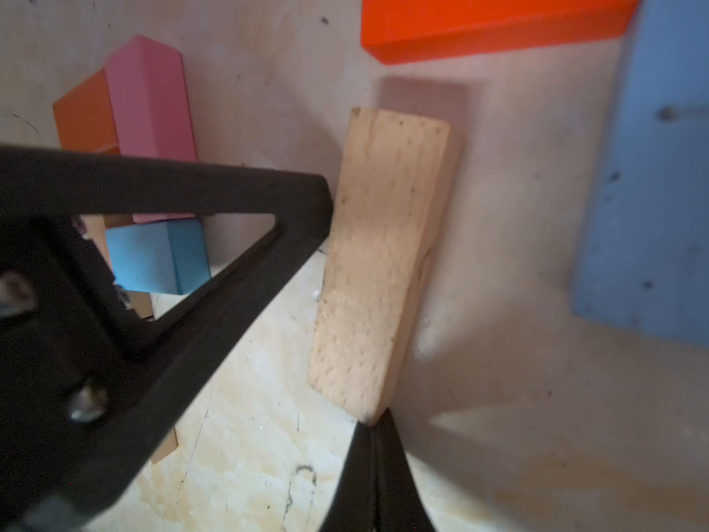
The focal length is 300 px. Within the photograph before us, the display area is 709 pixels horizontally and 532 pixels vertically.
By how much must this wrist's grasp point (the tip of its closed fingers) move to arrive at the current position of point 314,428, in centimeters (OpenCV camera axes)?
(-2.0, 0.9, 2.1)

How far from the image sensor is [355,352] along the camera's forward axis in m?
0.08

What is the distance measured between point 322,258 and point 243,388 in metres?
0.08

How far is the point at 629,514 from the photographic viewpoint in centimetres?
6.7

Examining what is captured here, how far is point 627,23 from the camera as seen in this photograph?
4.9cm

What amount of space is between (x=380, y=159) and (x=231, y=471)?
6.37 inches

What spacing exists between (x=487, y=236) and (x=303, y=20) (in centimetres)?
7.9

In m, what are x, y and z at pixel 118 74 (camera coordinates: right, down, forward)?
(-0.090, -0.068, 0.117)

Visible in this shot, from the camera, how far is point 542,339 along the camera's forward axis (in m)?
0.07

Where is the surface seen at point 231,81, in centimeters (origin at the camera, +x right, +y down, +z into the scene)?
(-4.4, -6.1, 10.8)

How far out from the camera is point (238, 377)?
137 mm

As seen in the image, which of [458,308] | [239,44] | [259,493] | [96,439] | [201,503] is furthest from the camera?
[201,503]

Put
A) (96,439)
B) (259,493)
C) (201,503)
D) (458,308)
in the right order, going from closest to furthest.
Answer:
(96,439) < (458,308) < (259,493) < (201,503)

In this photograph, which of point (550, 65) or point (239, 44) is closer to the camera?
point (550, 65)

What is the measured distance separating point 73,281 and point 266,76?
0.08 metres

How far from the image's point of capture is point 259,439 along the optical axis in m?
0.14

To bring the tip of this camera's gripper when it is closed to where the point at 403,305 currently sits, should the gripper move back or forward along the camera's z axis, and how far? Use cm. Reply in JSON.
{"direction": "back", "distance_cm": 2.3}

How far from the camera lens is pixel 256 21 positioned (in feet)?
0.32

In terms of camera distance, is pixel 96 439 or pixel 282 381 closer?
pixel 96 439

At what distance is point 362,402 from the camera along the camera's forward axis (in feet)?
0.27

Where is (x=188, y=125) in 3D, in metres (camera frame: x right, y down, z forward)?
(-0.066, -0.052, 0.121)

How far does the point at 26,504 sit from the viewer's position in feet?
0.17

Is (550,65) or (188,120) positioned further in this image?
(188,120)

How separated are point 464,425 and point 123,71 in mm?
164

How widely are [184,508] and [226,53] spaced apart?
0.23 meters

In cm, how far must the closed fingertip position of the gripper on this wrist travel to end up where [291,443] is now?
4.7

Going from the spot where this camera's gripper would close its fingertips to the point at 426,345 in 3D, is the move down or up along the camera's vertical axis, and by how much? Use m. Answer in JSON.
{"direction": "up", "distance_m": 0.028}
